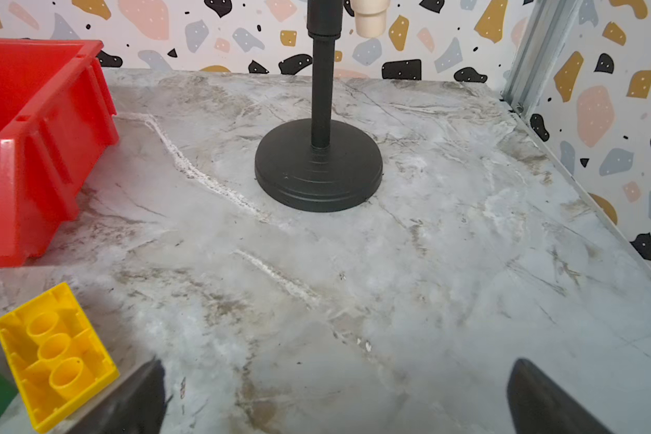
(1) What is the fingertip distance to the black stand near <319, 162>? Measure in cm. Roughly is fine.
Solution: 21
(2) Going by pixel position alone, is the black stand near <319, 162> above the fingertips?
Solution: yes
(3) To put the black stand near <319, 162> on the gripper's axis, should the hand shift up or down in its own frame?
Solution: down
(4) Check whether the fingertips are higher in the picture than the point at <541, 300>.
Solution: no
